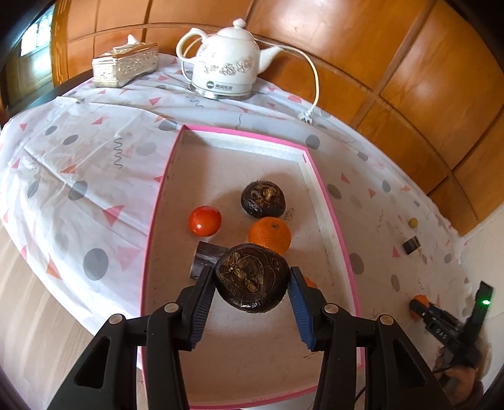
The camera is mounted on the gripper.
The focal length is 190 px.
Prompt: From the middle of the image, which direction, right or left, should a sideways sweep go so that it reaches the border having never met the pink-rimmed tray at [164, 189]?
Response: Right

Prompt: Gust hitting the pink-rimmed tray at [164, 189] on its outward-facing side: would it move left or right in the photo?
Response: Right

